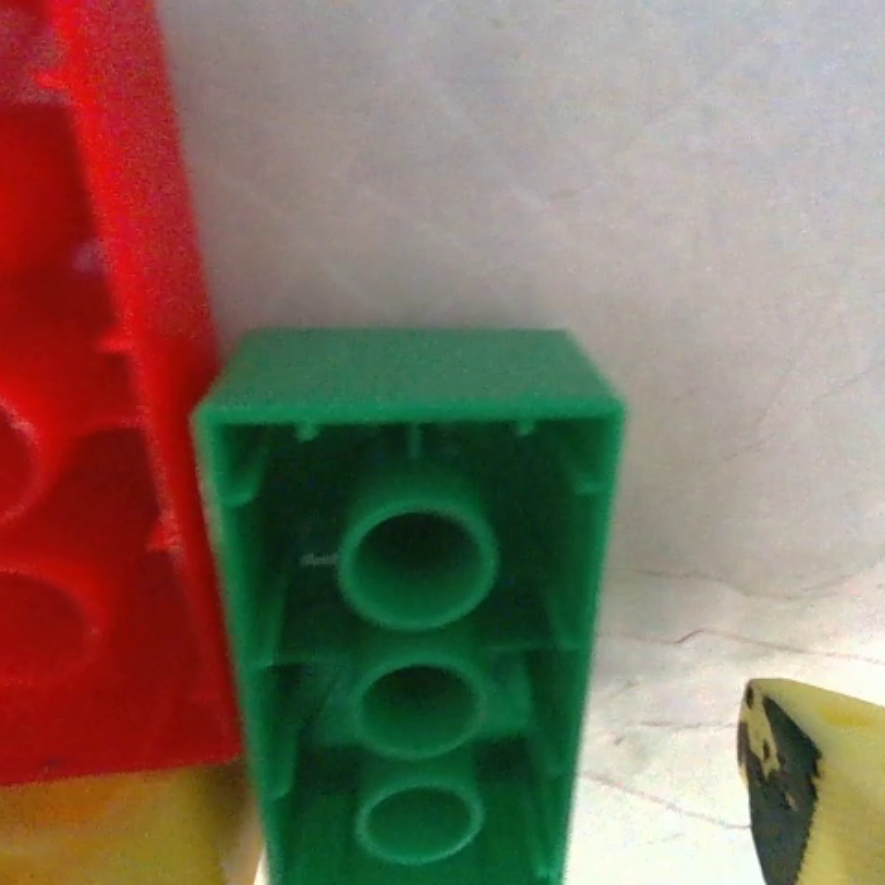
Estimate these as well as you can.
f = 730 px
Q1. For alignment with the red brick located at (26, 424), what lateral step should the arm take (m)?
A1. I'd say 0.035 metres to the left.

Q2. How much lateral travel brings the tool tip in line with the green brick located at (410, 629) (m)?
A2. It's 0.009 metres to the left.

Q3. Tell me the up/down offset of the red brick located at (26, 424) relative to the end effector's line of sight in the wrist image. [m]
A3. Should be 0.051 metres up.

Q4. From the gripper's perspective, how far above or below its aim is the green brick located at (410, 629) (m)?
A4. Move 0.030 metres up.

